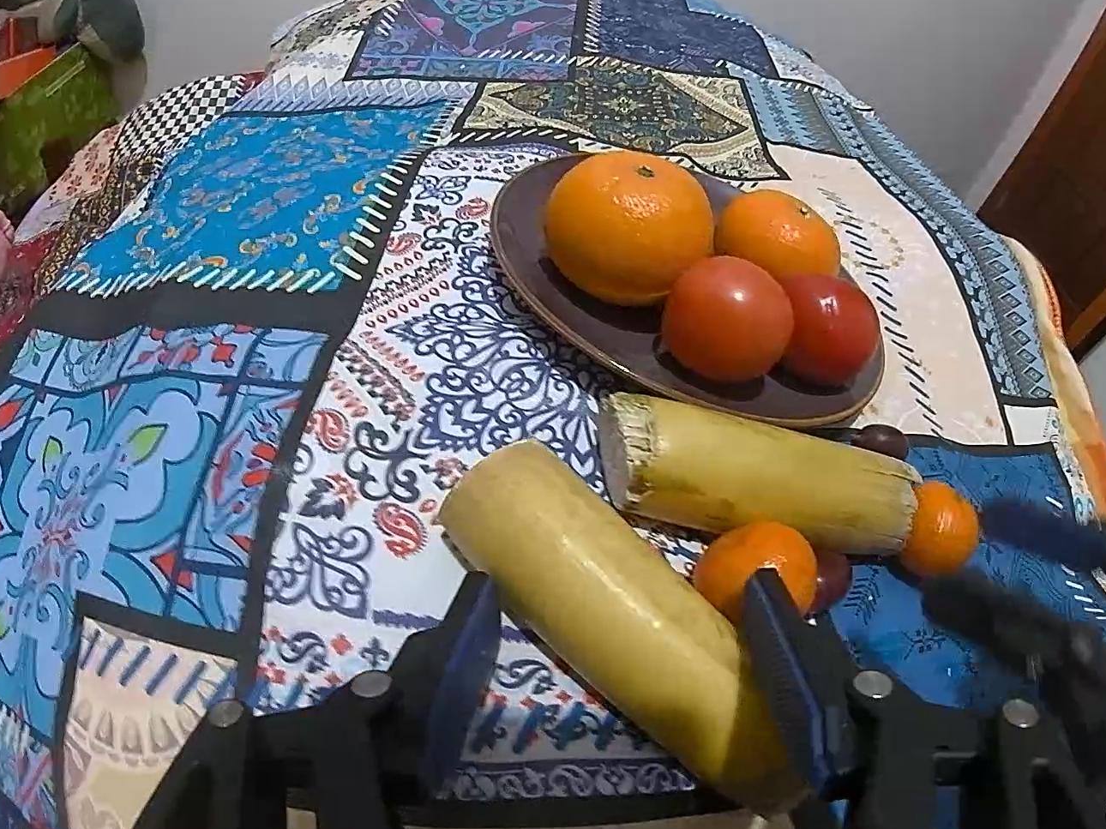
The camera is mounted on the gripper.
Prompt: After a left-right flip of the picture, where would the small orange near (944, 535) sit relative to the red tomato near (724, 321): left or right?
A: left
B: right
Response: A

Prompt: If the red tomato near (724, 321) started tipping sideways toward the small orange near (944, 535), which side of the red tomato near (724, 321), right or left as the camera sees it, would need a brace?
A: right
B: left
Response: A

